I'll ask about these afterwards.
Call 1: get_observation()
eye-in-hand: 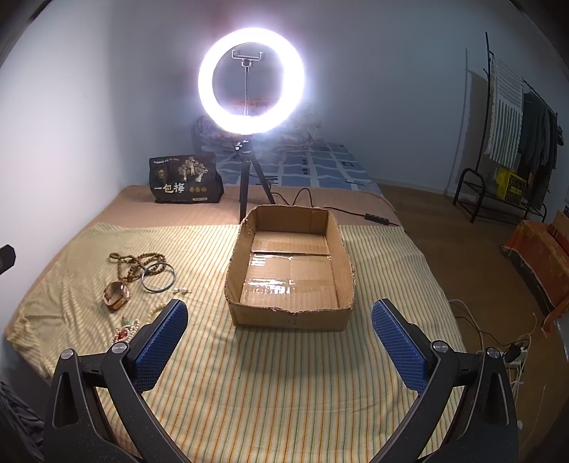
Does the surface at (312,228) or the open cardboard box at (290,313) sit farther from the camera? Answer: surface at (312,228)
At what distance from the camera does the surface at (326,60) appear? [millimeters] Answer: 1224
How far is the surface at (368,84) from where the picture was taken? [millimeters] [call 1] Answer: 1297
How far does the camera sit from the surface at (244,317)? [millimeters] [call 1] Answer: 264
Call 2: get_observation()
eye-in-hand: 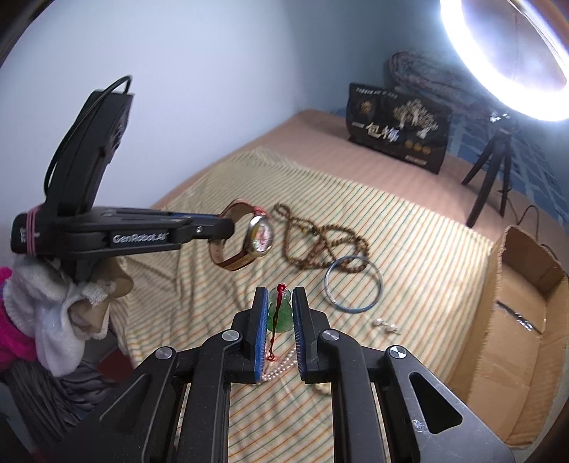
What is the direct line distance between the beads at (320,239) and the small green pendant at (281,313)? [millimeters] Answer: 188
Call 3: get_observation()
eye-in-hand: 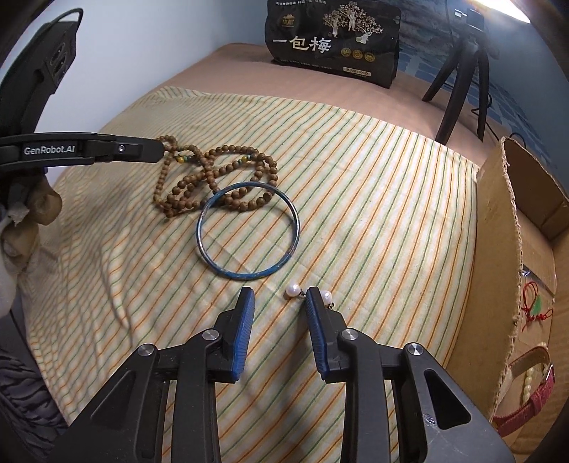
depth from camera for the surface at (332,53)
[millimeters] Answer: 253
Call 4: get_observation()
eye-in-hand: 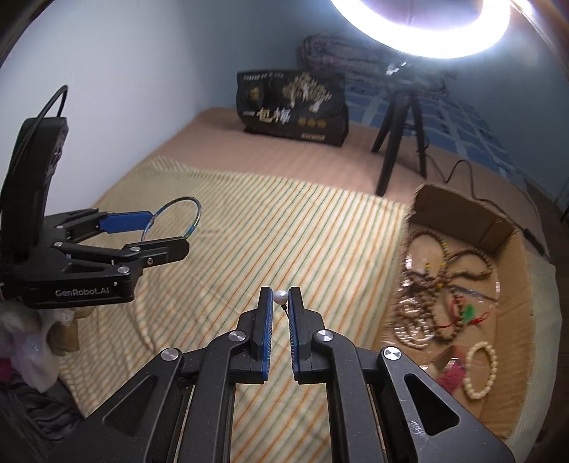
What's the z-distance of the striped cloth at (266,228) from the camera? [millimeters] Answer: 273
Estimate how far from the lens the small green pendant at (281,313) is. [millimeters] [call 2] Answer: 120
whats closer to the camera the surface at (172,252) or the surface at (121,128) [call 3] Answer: surface at (172,252)
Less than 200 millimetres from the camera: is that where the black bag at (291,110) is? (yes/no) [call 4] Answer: No
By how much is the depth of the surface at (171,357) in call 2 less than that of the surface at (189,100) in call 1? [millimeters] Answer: 984
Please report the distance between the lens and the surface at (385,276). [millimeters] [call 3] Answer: 124
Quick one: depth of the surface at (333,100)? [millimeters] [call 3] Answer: 233
